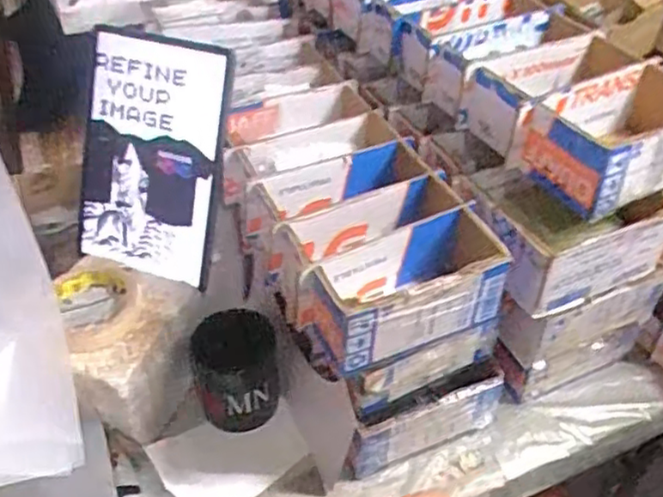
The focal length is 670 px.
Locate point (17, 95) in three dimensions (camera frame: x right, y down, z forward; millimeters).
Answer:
(-689, -337, 1494)

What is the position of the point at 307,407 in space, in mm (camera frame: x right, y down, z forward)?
(-27, 181, 781)

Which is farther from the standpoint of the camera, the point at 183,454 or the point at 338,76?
the point at 338,76

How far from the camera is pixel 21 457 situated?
0.532 meters

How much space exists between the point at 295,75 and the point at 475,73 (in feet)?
0.838

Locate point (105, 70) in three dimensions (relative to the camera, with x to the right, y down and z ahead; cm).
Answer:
(-23.5, -18.5, 70.1)

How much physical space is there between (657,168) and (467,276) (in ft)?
0.681

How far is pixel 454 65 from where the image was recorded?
698 millimetres

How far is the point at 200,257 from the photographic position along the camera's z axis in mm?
712

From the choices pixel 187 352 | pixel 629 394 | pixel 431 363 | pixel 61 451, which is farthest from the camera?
pixel 629 394

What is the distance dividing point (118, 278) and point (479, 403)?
38.2 centimetres

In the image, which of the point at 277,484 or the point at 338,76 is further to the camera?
the point at 338,76

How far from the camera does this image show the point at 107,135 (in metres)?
0.738

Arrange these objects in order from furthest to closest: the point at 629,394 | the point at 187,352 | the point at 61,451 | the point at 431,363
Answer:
the point at 629,394
the point at 187,352
the point at 431,363
the point at 61,451

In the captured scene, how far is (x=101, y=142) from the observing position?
2.466 feet

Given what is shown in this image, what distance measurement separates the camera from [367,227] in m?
0.618

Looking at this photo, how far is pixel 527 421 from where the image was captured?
699 millimetres

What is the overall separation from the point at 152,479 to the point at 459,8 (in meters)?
0.583

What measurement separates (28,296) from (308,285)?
0.244 meters

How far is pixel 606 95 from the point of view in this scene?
63.5 centimetres

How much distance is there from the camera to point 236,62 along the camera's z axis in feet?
2.344

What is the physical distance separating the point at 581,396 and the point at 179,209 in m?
0.477
